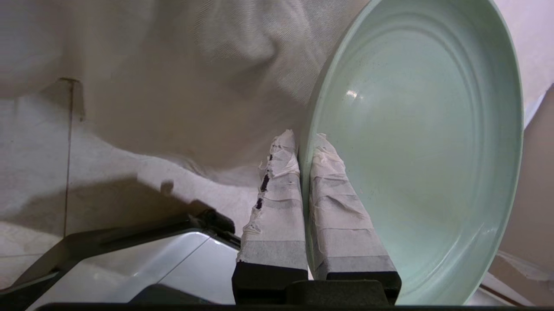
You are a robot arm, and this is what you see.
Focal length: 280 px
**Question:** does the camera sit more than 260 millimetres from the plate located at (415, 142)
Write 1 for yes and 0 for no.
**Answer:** 0

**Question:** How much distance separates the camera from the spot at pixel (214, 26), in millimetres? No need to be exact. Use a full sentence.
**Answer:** Along the camera's viewing axis, the spot at pixel (214, 26) is 163 millimetres out.

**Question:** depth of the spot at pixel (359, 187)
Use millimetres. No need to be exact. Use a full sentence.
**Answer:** The camera sees the spot at pixel (359, 187) at a depth of 171 millimetres.

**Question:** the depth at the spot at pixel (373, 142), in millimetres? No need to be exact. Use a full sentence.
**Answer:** From the viewpoint of this photo, the spot at pixel (373, 142) is 171 millimetres away.

